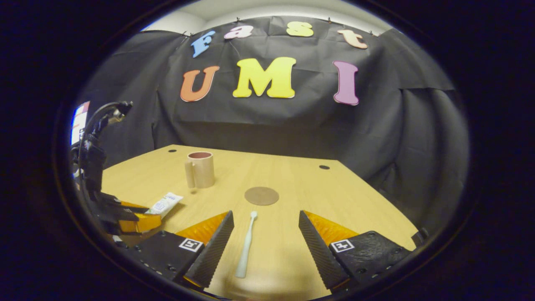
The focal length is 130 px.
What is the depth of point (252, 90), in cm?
66.9
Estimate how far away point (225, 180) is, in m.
0.396
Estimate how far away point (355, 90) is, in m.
0.524
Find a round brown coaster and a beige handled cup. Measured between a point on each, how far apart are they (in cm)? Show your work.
Round brown coaster: at (261, 195), depth ≈ 33.2 cm
Beige handled cup: at (199, 162), depth ≈ 31.1 cm
Difference in the image plane ≈ 18.5 cm
Depth difference = 33.2 − 31.1 = 2.1 cm
Straight-line distance = √(difference in the image plane² + depth difference²) = √(18.5² + 2.1²) = 18.6 cm
